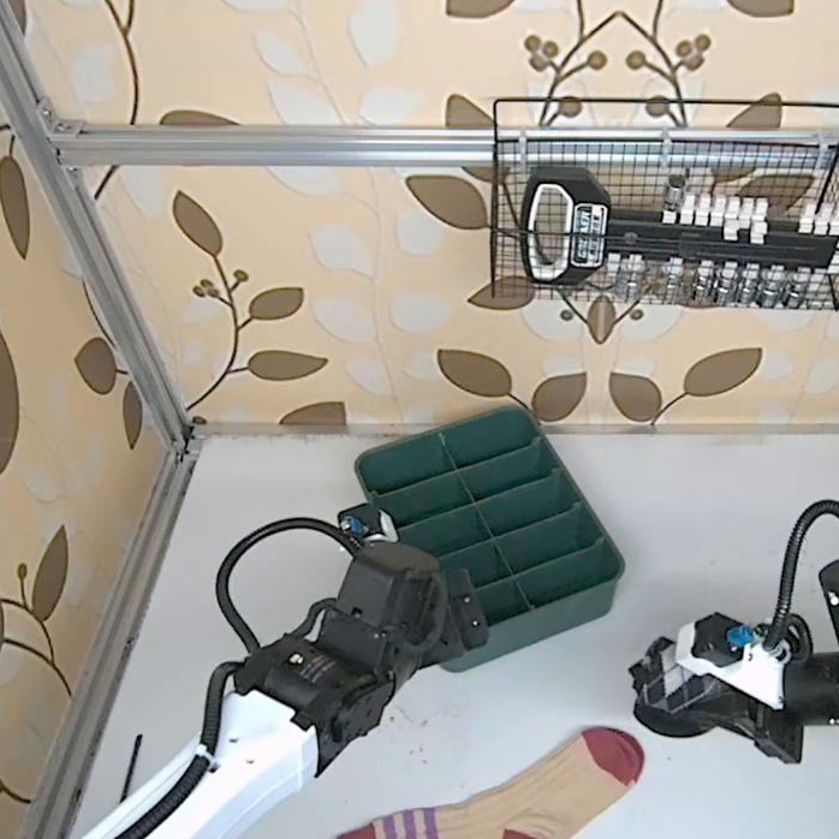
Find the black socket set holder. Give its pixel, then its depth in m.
(571, 232), 0.851 m
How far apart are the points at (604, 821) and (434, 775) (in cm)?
18.1
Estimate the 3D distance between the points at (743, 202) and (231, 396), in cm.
74.4
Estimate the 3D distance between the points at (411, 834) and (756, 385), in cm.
72.4
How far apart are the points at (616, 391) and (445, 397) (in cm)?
23.6
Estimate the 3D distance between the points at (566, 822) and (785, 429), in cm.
65.4
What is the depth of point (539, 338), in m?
1.150
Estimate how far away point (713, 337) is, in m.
1.140
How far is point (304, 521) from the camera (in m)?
0.741
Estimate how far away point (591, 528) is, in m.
1.027
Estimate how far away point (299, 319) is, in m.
1.119
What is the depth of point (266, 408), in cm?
124.2
